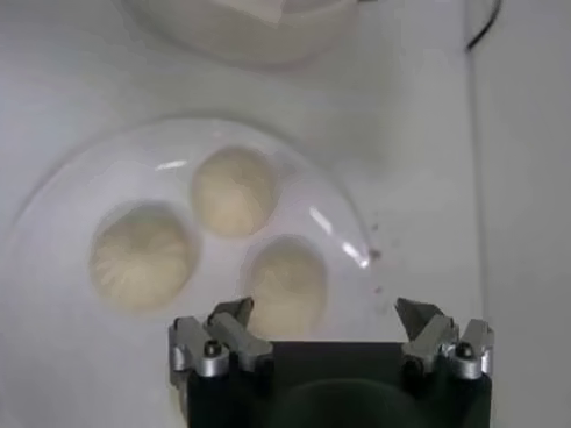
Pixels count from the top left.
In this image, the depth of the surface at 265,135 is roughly 373 mm.
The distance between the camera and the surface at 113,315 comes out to 317 mm.
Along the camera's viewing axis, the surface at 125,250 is 293 mm out.
